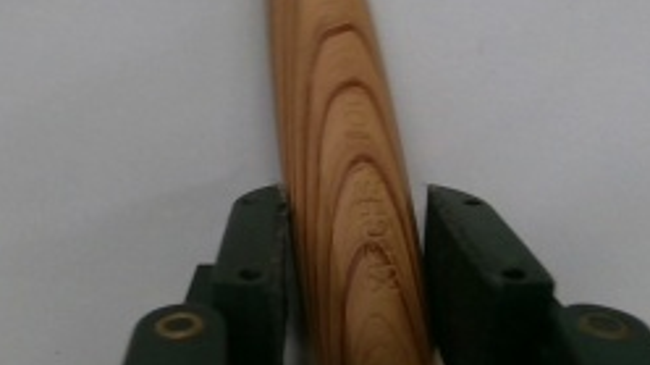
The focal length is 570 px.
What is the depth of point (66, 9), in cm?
12.3
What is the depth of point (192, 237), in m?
0.11
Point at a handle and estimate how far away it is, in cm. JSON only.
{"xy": [357, 269], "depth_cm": 8.5}
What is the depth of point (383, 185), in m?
0.09
